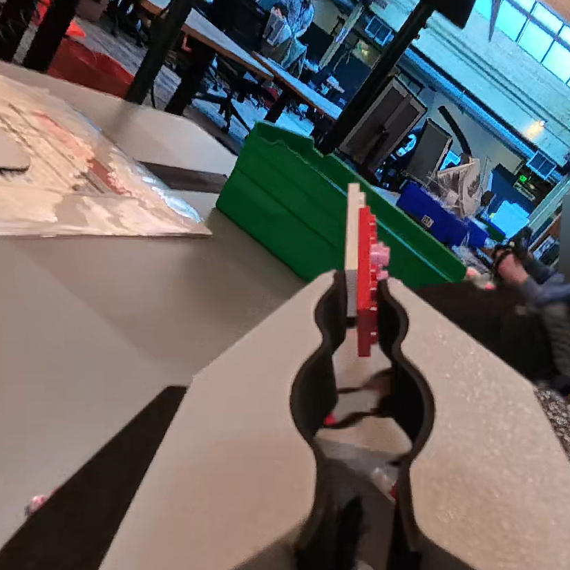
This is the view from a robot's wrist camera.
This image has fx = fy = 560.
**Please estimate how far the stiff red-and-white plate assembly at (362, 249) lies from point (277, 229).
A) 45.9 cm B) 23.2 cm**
A

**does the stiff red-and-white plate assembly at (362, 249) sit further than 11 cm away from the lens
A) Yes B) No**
A

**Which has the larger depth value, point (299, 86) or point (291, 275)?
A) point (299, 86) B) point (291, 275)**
A

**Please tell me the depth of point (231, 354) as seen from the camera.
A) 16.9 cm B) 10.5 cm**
B

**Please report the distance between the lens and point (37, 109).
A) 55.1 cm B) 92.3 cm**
A

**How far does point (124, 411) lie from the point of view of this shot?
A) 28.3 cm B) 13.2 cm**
A

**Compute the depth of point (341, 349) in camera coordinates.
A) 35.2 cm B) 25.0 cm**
B

